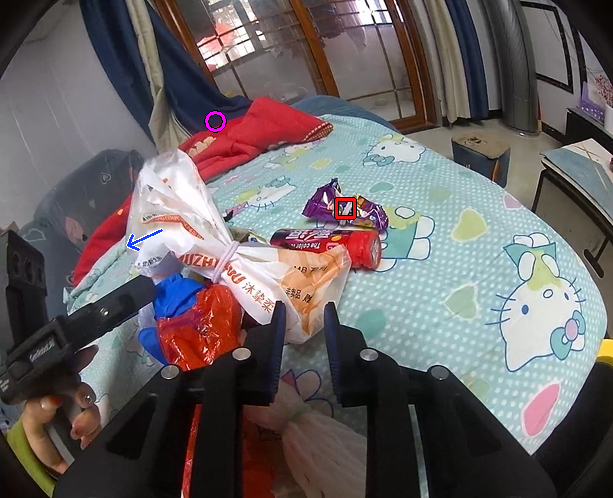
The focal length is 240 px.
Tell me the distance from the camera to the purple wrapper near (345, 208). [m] 0.217
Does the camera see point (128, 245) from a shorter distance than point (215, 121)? Yes.
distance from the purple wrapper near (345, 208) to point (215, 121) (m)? 1.327
